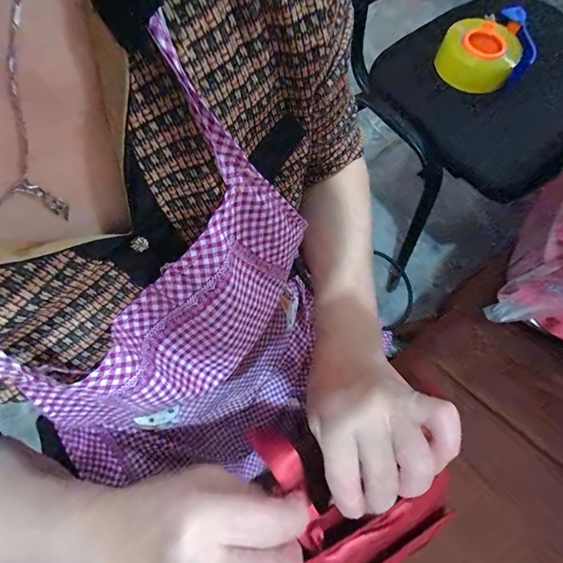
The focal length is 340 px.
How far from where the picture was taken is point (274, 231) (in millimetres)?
238

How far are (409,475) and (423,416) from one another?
0.114 ft

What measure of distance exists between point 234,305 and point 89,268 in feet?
0.30

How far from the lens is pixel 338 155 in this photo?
304 millimetres

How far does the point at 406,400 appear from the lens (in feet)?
0.74

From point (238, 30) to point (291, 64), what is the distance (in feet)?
0.12

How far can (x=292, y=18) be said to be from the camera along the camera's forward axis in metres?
0.17

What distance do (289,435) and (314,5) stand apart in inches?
16.47

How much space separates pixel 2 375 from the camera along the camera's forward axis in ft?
0.60

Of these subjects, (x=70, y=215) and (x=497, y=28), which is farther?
(x=497, y=28)

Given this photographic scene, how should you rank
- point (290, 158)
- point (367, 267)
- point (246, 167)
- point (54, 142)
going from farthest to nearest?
point (367, 267)
point (290, 158)
point (246, 167)
point (54, 142)

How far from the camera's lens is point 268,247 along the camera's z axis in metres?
0.24

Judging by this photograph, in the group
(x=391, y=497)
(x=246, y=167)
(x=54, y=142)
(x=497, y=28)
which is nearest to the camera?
(x=54, y=142)

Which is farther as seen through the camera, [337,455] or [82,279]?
[337,455]

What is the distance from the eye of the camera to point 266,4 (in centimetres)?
15.9

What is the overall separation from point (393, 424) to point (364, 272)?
12.8 cm

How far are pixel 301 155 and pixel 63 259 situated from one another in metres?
0.17

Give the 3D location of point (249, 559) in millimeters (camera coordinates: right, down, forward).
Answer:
(-15, 132, 168)

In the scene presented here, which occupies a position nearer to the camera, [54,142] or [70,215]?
[54,142]

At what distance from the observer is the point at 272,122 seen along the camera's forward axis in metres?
0.22

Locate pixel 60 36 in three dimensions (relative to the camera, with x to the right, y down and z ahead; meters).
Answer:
(-0.081, -0.090, 0.119)

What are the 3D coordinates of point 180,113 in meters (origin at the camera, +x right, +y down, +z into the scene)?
(-0.050, -0.083, 0.163)

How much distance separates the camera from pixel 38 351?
0.20 meters
